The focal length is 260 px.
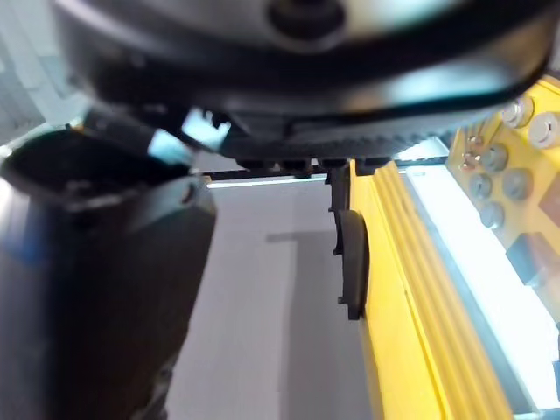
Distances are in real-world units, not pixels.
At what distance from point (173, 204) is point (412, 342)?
26.5 cm

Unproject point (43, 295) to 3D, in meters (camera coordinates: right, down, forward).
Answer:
(-0.043, 0.014, 0.046)

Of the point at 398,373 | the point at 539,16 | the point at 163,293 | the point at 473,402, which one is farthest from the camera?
the point at 398,373

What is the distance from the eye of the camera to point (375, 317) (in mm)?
413

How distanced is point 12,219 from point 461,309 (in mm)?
285

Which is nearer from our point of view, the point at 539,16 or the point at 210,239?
the point at 539,16

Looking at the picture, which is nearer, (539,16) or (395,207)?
(539,16)

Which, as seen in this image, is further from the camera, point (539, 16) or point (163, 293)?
point (163, 293)

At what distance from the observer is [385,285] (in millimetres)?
343

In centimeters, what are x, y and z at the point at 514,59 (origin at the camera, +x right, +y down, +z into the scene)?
(3.7, -2.6, 4.3)

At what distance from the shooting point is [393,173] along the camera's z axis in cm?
35.8

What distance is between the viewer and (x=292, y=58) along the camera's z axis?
44 mm

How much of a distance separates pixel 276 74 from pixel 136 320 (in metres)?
0.060

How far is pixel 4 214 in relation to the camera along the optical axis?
42mm

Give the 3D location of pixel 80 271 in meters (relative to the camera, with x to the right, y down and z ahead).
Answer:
(-0.038, 0.010, 0.048)

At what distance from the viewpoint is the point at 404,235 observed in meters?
0.292

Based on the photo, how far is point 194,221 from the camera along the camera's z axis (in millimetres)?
70

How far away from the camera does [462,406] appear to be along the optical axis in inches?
7.31

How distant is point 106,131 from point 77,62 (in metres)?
0.012

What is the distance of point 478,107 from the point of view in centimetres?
4.9

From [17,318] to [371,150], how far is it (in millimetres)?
94

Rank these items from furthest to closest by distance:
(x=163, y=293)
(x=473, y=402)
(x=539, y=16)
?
(x=473, y=402) → (x=163, y=293) → (x=539, y=16)
